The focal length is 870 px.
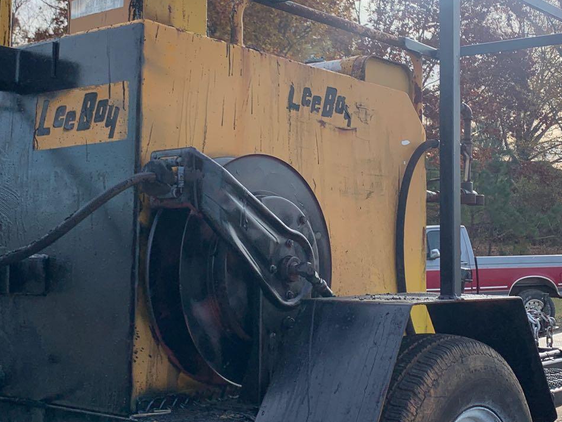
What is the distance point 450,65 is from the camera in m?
2.82

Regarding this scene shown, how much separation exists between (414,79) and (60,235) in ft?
6.72

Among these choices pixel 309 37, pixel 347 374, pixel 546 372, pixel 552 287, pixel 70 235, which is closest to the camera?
pixel 347 374

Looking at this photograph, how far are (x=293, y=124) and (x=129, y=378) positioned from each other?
1.02 m

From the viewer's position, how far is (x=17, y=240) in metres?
2.71

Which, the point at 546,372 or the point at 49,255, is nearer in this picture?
the point at 49,255

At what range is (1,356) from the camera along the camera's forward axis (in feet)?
8.88

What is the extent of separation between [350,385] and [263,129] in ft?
3.32

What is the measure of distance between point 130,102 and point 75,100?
0.77ft

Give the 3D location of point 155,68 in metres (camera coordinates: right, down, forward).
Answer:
(-0.35, -0.40, 2.42)

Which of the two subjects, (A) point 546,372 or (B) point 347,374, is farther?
(A) point 546,372

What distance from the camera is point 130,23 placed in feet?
7.85

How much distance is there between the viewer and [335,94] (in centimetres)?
311

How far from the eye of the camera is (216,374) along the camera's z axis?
2.53 metres

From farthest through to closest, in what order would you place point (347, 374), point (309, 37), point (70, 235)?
1. point (309, 37)
2. point (70, 235)
3. point (347, 374)

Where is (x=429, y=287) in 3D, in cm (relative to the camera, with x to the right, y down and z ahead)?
(227, 115, 1327)

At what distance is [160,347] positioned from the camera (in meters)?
2.45

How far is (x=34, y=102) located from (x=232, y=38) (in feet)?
2.60

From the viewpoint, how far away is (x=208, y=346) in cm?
247

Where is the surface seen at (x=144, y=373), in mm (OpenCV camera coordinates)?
(-373, 441, 2413)

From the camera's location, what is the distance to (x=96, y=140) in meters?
2.46

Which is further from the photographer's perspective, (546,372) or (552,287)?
(552,287)

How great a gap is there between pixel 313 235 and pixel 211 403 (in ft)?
2.15
